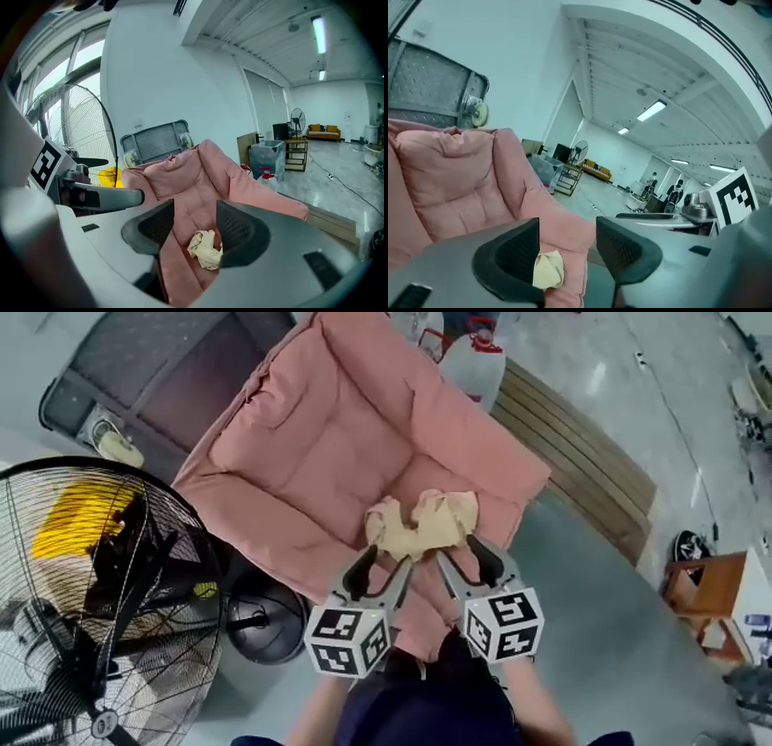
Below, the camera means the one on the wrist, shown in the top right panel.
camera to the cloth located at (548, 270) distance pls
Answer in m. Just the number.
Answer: 0.316
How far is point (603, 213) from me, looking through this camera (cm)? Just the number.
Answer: 274.6
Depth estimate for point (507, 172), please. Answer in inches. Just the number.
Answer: 18.2
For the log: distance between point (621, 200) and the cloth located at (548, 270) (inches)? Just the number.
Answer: 179.9
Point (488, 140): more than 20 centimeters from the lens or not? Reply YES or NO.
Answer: YES.
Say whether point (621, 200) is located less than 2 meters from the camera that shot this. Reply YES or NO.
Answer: NO.
